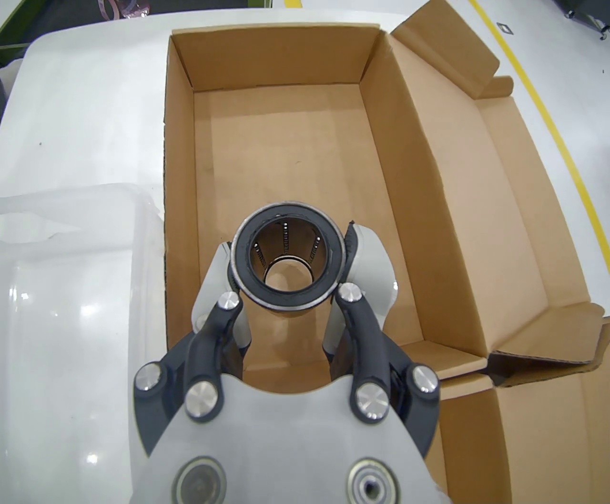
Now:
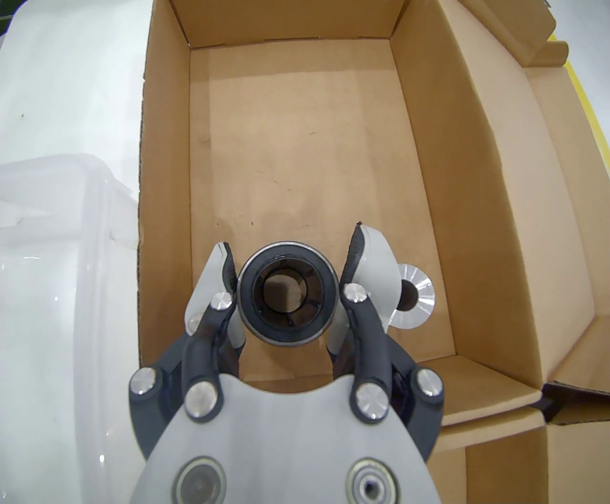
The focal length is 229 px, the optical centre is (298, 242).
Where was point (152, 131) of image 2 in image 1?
[171, 163]
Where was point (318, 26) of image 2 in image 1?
[300, 74]
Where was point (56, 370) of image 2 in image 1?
[73, 372]
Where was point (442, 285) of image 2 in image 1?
[409, 284]
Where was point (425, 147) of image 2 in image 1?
[390, 171]
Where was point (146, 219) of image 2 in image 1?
[169, 234]
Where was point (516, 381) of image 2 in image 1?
[467, 353]
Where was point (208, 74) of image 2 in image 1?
[209, 113]
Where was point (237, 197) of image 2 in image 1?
[237, 215]
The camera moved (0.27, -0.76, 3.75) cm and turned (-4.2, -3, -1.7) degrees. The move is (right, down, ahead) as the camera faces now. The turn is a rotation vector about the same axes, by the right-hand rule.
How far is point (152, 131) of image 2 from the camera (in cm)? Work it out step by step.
Same point in image 1: (171, 163)
Lens distortion: small
With the camera's turn undone = (171, 163) rotated by (4.2, 3, 1.7) degrees = (186, 143)
Parallax in x = 186 - 152 = 34 px
Pixels from centre = 186 - 298 = -112 px
Depth = (focal length × move right - pixels from centre × move ahead) / parallax = (229 × 0.27 - (-112) × 3.75) / 34 = (61.83 - (-420)) / 34 = 481.83 / 34 = 14.2 cm
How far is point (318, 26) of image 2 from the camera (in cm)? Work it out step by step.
Same point in image 1: (300, 74)
Lens distortion: too large to triangulate
Estimated depth ≈ 20.5 cm
